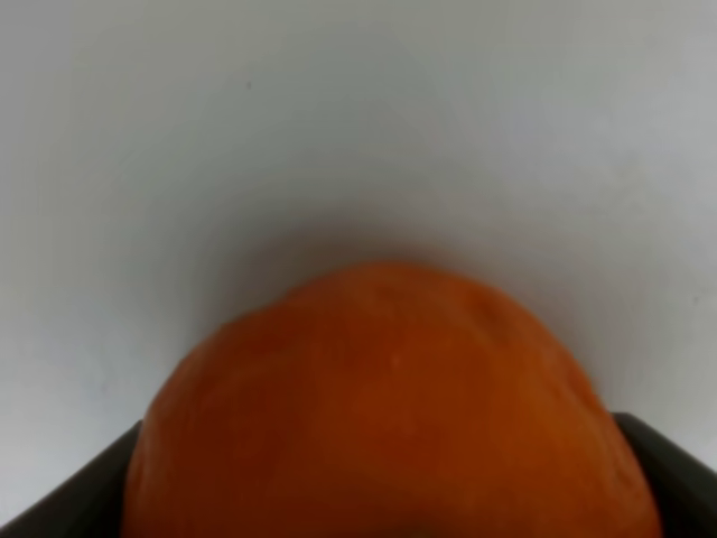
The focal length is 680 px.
[request] Of the two, point column 402, row 484 and point column 534, row 124, which is closest to the camera?
[reply] point column 402, row 484
[request] What depth does the camera see point column 670, row 443 at?
[reply] about 10.5 cm
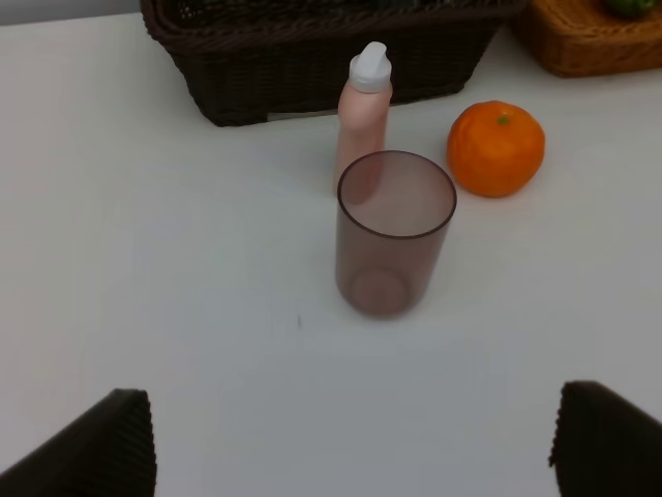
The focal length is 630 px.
[request] Of the two, point column 542, row 430 and point column 508, row 280, which is closest to the camera?
[reply] point column 542, row 430
[request] What depth does the camera see point column 302, row 305 at?
[reply] about 42.6 cm
